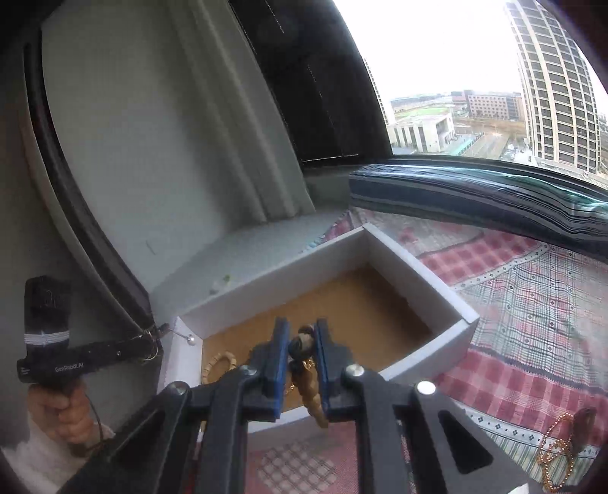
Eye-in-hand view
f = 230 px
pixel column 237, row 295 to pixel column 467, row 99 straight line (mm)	799
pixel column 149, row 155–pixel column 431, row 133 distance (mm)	1058
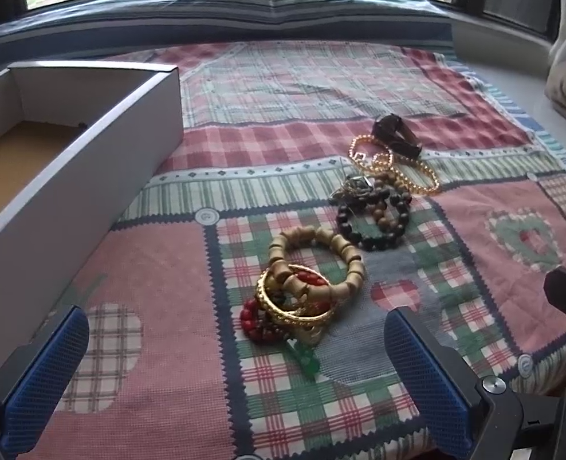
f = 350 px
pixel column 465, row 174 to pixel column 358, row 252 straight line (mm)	228
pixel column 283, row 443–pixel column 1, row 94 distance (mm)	574
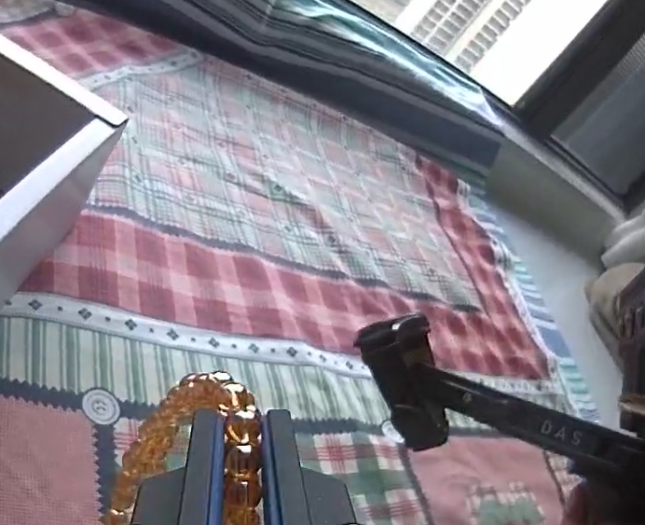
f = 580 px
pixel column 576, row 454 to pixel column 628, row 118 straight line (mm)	1328
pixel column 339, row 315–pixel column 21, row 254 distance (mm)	300
